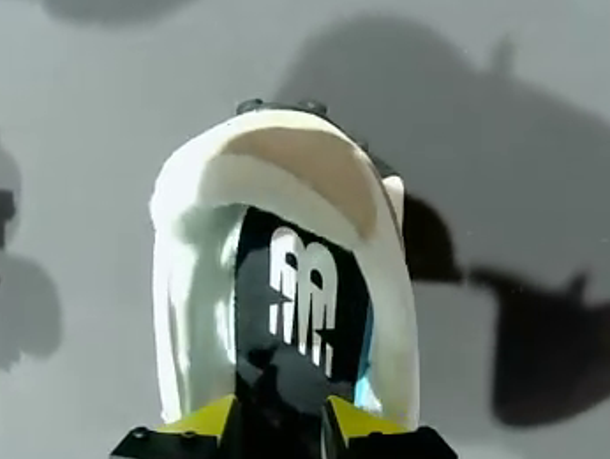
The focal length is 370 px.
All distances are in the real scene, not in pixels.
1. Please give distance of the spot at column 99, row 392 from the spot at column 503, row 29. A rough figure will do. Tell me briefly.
The distance is about 337 millimeters.
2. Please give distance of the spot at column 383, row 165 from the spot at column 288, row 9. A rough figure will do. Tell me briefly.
The distance is about 100 millimeters.
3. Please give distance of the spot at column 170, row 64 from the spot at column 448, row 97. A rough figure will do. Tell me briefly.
The distance is about 151 millimeters.
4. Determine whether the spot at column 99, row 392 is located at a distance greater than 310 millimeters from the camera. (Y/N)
N
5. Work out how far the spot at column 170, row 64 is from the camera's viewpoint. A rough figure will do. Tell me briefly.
187 millimeters or so.
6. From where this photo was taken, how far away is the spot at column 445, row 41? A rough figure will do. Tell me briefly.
Its depth is about 171 millimeters.
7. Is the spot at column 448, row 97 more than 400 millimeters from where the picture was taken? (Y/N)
N
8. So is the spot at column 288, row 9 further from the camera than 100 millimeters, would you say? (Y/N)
Y
